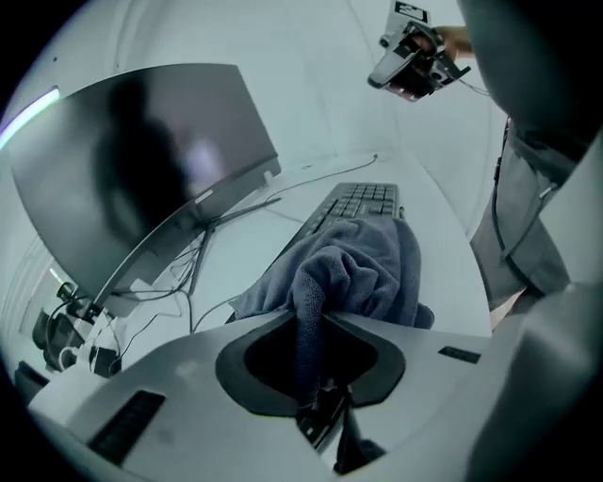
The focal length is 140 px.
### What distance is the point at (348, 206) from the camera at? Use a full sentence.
The range from the camera to the point at (348, 206) is 231 mm.

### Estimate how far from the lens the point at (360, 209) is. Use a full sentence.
From the lens, the point at (360, 209) is about 217 mm away.

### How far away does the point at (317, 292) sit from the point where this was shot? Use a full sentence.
The distance from the camera to the point at (317, 292) comes out to 97 mm.

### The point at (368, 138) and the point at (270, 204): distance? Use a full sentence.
Measured in 3D, the distance from the point at (368, 138) to the point at (270, 204) is 590 mm.

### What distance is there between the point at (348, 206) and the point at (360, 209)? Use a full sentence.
Measured point to point, the point at (348, 206) and the point at (360, 209) are 22 mm apart.

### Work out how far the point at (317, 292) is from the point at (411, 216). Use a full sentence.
distance from the point at (317, 292) to the point at (411, 216) is roughly 211 mm

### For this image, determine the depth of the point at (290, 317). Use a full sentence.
Relative to the camera, the point at (290, 317) sits at a depth of 88 mm.

